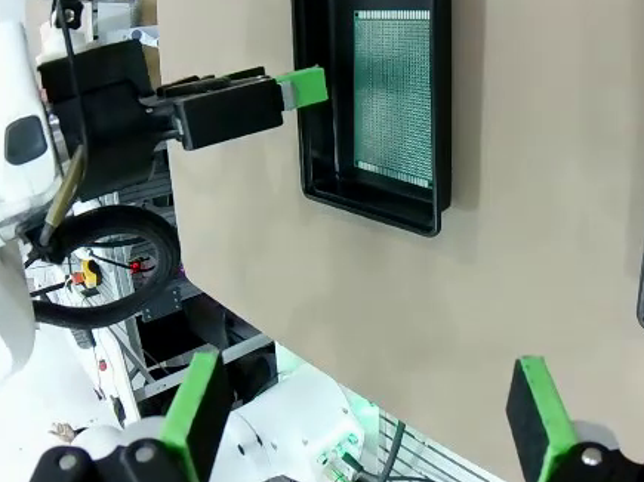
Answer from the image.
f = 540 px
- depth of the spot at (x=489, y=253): 33.4 cm.
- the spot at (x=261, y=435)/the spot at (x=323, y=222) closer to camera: The spot at (x=323, y=222).
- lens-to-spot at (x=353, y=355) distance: 48.3 cm.
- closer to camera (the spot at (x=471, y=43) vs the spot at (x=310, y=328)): The spot at (x=471, y=43).
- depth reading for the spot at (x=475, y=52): 29.9 cm.
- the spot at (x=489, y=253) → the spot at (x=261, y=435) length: 47.2 cm.
